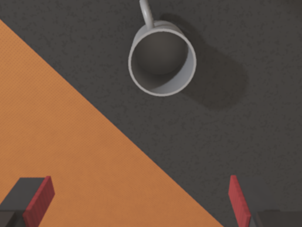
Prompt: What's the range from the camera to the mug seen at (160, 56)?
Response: Looks like 42.6 cm.

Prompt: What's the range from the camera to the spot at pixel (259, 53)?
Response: Looks like 42.9 cm.

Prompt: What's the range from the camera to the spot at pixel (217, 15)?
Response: Looks like 40.4 cm.

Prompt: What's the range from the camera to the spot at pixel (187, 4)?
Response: Looks like 39.8 cm.

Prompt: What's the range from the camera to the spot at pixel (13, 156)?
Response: Looks like 148.2 cm.

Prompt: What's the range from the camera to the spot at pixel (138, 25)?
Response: Looks like 41.1 cm.

